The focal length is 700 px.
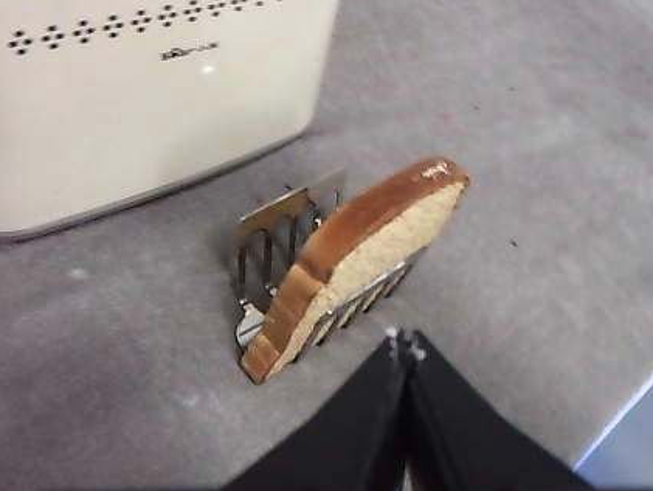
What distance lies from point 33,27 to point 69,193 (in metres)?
0.113

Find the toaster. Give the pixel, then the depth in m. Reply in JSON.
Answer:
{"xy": [101, 56], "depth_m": 0.343}

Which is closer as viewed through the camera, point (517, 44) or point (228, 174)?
point (228, 174)

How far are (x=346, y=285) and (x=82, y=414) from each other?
0.482ft

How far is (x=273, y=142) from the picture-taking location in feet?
1.602

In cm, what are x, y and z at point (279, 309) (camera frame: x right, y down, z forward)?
(-2.2, 3.1, 34.6)

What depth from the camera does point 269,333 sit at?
36.4 centimetres

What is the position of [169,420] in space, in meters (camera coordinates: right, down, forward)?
(-0.079, 0.089, 0.378)

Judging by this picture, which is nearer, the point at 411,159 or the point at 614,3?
the point at 411,159

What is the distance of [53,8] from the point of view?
31.0 centimetres

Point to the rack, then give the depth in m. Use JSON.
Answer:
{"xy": [278, 246], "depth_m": 0.454}

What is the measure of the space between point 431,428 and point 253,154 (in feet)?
1.333

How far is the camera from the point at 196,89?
397 mm

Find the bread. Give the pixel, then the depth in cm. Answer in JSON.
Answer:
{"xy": [359, 255], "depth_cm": 32.1}

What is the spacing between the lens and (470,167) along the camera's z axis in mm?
541

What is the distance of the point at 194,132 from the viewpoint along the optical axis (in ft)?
1.394

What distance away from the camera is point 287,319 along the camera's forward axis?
34.6 centimetres

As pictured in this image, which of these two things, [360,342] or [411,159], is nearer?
[360,342]

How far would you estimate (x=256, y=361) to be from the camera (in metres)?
0.386

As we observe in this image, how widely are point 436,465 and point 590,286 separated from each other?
16.98 inches
